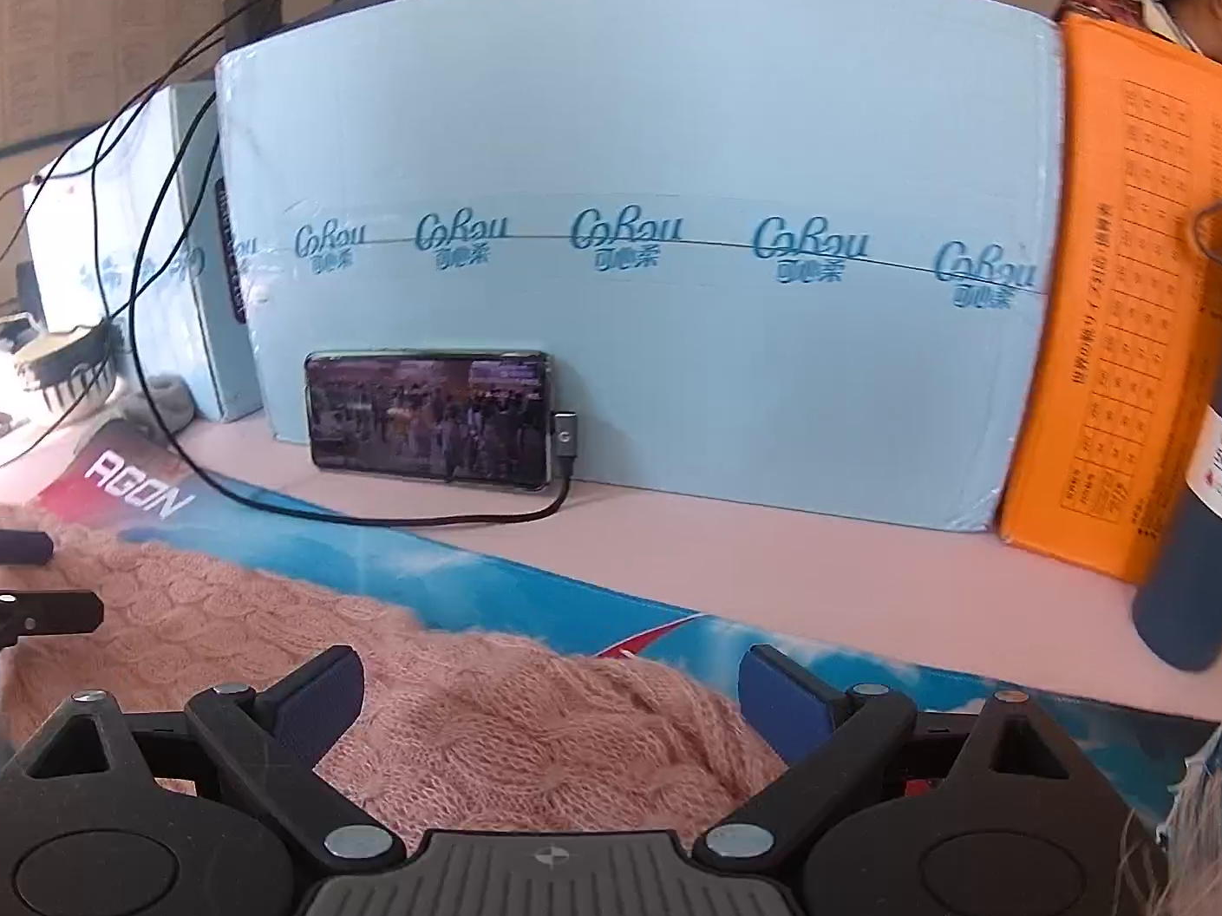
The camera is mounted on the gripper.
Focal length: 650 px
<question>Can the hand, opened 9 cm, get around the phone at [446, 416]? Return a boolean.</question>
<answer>True</answer>
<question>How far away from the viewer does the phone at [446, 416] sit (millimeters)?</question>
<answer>352 mm.</answer>
